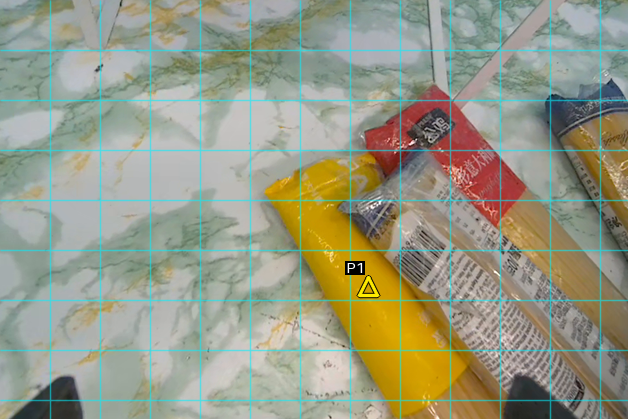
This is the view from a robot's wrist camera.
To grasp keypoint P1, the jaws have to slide right.
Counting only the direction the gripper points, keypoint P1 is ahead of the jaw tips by 5.5 inches.
